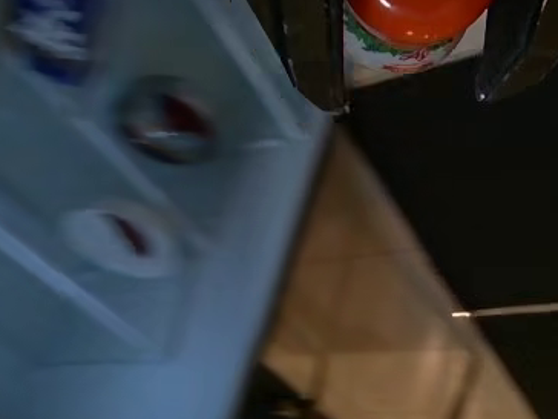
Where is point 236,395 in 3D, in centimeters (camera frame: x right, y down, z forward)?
(-4.4, 20.0, 67.7)

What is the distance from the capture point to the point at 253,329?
71.9 centimetres

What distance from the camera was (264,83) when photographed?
2.621 feet

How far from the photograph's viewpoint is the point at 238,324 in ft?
2.40

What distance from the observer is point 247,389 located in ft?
2.24

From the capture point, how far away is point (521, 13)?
7.9 centimetres

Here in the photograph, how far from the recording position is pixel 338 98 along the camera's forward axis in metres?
0.10

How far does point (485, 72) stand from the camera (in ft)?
0.32

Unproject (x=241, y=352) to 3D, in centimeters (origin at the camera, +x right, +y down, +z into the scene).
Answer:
(-4.1, 16.1, 70.9)

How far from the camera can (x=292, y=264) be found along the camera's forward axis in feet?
2.53

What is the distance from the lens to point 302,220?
31.42 inches
